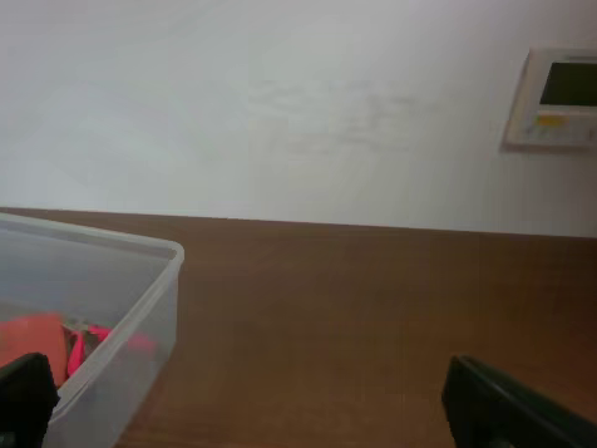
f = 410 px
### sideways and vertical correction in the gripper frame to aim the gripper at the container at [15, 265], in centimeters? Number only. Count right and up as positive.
(-22.7, -13.0)

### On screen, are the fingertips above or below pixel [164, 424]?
above

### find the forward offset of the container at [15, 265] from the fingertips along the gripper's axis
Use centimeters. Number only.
27.1

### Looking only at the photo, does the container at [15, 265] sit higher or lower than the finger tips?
higher

